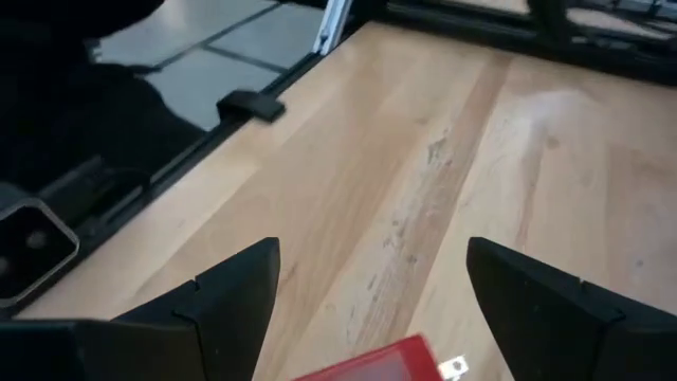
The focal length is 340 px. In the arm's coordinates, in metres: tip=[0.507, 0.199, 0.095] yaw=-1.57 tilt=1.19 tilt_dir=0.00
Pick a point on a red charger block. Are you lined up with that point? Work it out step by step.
Red charger block: pixel (403, 361)
Going straight down, the gripper lands at: (361, 357)
Error right in the picture ≈ 0.013 m
Error up in the picture ≈ -0.018 m
Picture right, in the arm's axes = (cos(yaw), sin(yaw)) = (cos(-1.57), sin(-1.57)) = (0.001, -1.000)
Picture up, in the arm's axes = (-sin(yaw), cos(yaw)) = (1.000, 0.001)
Move = error right · picture right + error up · picture up = 0.013 · (0.001, -1.000) + (-0.018) · (1.000, 0.001) = (-0.018, -0.013) m
Target = tip + move = (0.507, 0.199) + (-0.018, -0.013) = (0.489, 0.186) m
Length of the move = √((-0.018)² + (-0.013)²) = 0.022 m
Lined up (within 0.02 m)? 0.022 ≥ 0.02, so no
